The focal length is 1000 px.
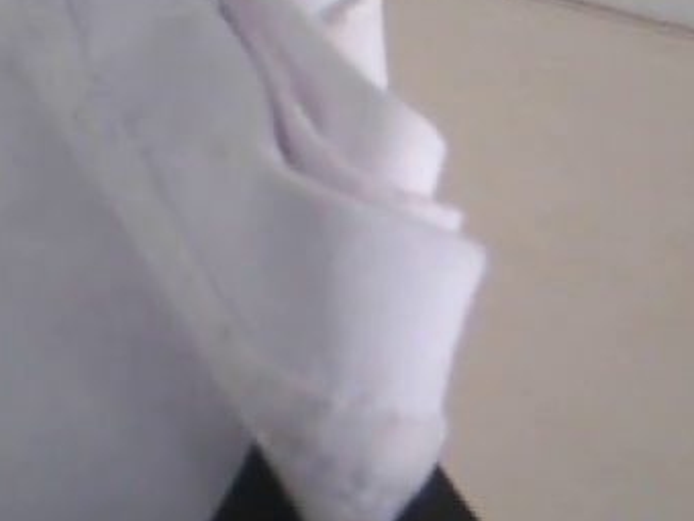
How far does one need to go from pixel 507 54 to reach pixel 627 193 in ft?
0.112

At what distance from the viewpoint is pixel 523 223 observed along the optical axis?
0.582 feet

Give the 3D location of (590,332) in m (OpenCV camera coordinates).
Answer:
(0.041, 0.012, 0.171)

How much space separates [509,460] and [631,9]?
8.5 cm

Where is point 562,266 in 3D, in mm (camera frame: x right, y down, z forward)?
(37, 1, 175)

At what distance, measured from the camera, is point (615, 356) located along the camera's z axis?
0.170 meters

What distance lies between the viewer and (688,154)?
0.179 meters

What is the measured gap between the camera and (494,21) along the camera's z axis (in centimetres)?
18.9

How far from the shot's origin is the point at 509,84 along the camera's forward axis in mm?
185

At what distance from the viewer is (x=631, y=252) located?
17.5 cm

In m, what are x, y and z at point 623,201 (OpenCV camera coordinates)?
(0.049, -0.010, 0.177)

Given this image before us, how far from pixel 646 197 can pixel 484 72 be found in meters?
0.037

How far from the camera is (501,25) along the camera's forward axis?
18.9 cm

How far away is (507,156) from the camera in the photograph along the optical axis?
181mm

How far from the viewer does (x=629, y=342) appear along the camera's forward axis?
0.170 m
